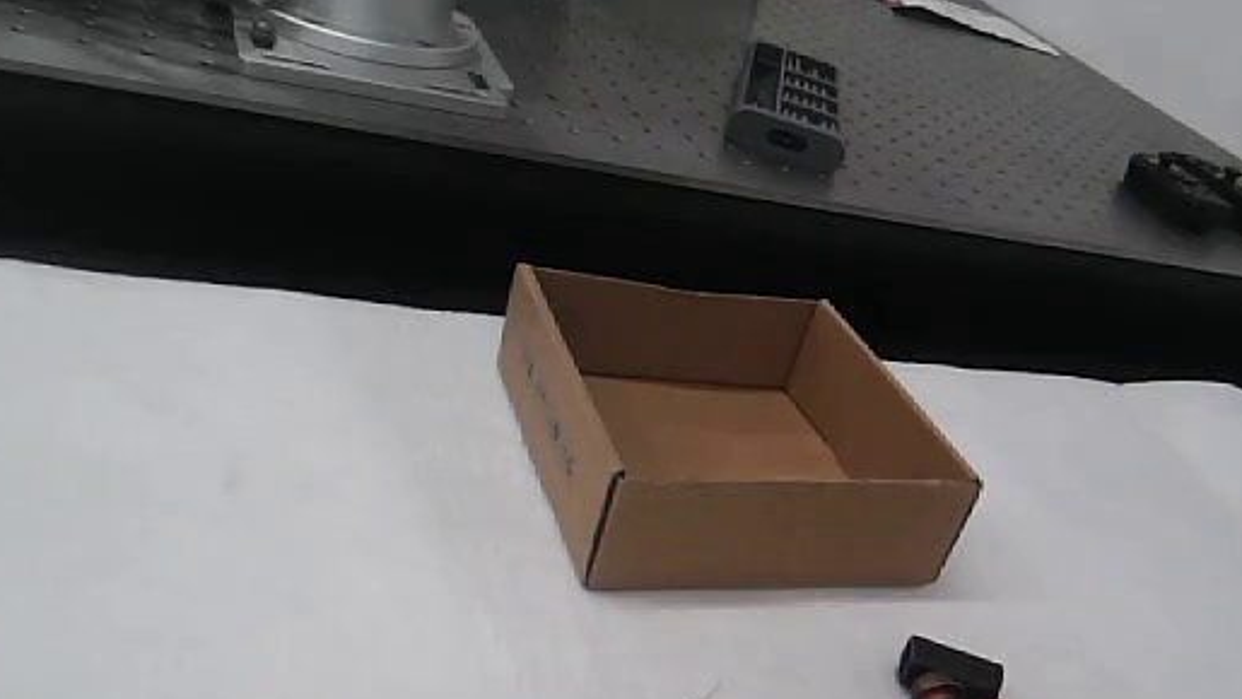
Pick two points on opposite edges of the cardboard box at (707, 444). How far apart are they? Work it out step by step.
True size ≈ 17.5 cm
Opposite edges: (518, 421), (977, 479)
Size in pixels = sqrt((977 - 518)^2 + (479 - 421)^2) = 463 px
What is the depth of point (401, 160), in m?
0.544
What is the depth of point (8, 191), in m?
0.501
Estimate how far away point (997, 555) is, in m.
0.503
